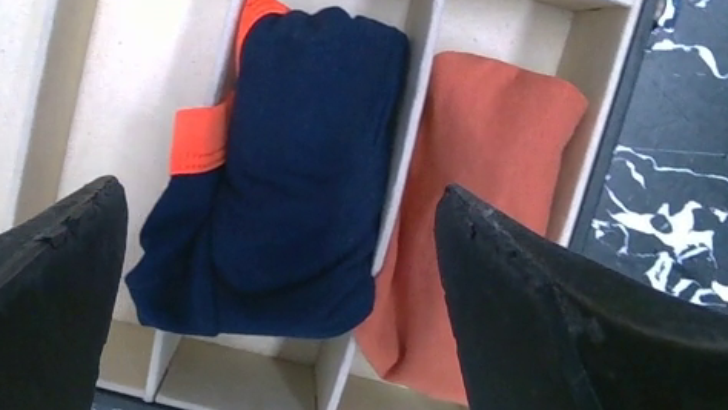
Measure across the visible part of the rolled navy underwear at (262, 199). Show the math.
Actual size ≈ 10.0 cm
Endpoints: (243, 334), (290, 10)
Size in pixels = √((290 - 243)² + (334 - 10)²) = 327 px
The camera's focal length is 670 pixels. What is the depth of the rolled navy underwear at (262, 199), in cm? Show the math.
Depth = focal length · actual size / size in pixels = 670 · 10.0 / 327 = 20.5 cm
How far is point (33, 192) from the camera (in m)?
0.231
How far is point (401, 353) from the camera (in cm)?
21.0
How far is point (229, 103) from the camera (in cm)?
21.4
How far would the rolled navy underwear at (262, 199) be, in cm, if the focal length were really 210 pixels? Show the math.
Depth = focal length · actual size / size in pixels = 210 · 10.0 / 327 = 6.4 cm
